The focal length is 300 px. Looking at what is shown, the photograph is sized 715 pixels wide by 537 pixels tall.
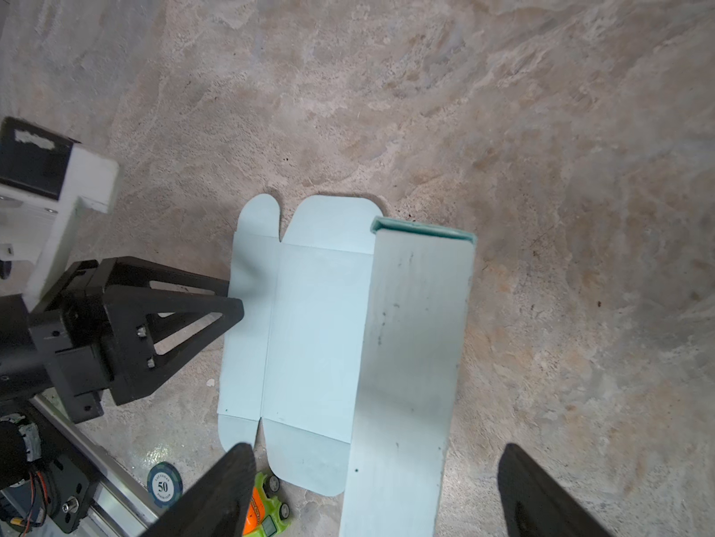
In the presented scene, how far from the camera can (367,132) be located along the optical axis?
239 millimetres

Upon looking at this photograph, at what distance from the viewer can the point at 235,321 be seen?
0.229 metres

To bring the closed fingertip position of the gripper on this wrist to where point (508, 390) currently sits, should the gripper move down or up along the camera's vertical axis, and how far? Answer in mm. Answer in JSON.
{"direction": "down", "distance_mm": 23}

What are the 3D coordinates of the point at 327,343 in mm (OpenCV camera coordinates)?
(-24, 57, 241)

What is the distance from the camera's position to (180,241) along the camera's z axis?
29.1cm

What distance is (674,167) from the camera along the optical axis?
0.177m

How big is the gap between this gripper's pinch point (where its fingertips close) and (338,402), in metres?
0.153

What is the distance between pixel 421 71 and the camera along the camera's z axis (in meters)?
0.228

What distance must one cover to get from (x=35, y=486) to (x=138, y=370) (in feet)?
0.917

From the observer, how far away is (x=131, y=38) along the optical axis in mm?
318

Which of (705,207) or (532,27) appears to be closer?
(705,207)

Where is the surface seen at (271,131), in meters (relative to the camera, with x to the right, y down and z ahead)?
(-0.072, -0.107, 0.266)

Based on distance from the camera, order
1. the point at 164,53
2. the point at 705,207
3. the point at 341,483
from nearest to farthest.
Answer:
1. the point at 705,207
2. the point at 341,483
3. the point at 164,53

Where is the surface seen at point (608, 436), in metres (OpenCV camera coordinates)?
(0.161, 0.101, 0.179)

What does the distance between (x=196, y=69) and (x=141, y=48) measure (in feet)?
0.232

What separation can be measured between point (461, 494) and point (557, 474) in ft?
0.215

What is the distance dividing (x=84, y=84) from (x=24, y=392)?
0.304 meters

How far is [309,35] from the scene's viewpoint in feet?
0.847

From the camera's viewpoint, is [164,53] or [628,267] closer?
[628,267]

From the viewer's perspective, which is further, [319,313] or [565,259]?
[319,313]

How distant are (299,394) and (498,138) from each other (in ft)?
0.768

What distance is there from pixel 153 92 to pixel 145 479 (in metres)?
0.351

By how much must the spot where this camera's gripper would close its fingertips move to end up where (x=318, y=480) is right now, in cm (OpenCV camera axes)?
(-3.4, 10.5, 14.6)

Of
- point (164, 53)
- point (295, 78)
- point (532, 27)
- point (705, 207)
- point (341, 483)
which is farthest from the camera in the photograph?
point (164, 53)

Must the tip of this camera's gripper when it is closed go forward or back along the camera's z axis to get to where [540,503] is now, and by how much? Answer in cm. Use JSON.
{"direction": "back", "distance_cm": 2.6}

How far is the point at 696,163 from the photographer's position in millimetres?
174

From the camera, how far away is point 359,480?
0.111 metres
